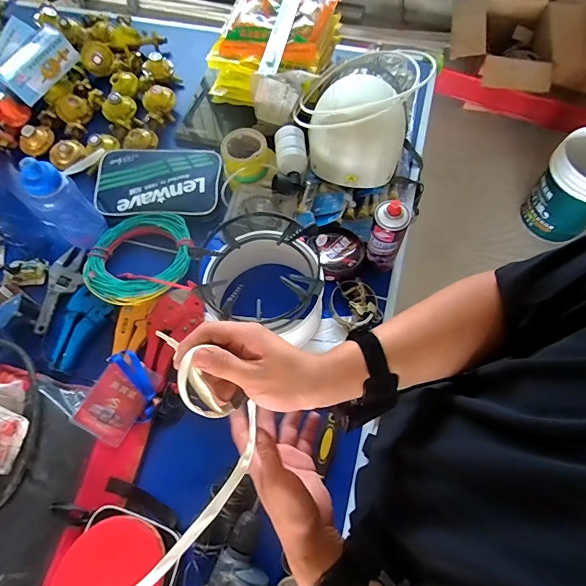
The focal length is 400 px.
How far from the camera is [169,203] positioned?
0.89 metres

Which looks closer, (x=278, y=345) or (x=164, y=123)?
(x=278, y=345)

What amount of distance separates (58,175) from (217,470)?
616 millimetres

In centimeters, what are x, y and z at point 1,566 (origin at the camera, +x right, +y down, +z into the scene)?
(-45.8, 42.9, 62.5)

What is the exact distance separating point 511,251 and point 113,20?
170.3 centimetres

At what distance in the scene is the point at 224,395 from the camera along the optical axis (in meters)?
0.37

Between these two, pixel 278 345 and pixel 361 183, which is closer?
pixel 278 345

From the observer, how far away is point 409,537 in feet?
1.27

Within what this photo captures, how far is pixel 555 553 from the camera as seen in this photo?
9.09 inches

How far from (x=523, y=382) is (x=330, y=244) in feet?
1.87

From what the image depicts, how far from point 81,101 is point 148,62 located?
202 mm

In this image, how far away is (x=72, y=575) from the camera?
586 mm

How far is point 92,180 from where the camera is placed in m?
0.92

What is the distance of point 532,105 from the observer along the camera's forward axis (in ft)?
6.86

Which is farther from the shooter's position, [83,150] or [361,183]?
[83,150]

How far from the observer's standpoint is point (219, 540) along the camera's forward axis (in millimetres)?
620

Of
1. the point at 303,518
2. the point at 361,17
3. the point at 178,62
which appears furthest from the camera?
the point at 361,17

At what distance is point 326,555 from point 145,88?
111.4 cm

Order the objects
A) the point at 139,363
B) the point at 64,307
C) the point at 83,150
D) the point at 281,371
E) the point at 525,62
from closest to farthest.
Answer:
the point at 281,371 → the point at 139,363 → the point at 64,307 → the point at 83,150 → the point at 525,62

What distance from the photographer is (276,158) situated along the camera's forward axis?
0.88 meters

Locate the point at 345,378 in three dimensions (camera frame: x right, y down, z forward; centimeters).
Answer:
(5.0, 8.0, 37.3)

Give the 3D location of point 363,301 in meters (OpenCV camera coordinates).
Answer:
(0.139, 0.017, 0.790)

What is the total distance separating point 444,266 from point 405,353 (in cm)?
149.9
